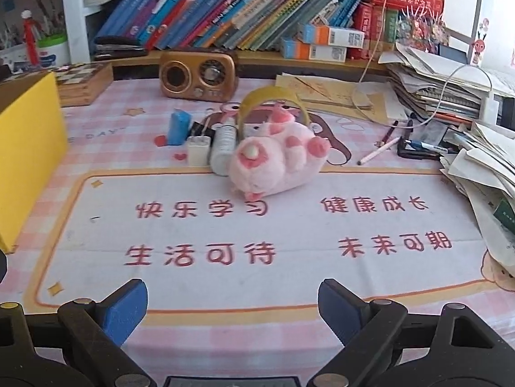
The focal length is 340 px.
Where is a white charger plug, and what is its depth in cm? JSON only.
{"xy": [198, 150], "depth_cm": 38.9}
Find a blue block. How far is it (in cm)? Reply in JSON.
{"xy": [178, 127], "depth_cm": 42.6}
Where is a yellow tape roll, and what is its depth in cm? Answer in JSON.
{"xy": [273, 98], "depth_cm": 38.0}
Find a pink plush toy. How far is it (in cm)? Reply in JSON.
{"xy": [275, 161], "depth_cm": 31.6}
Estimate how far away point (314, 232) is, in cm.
31.5
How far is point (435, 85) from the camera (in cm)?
50.0
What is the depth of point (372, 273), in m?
0.276
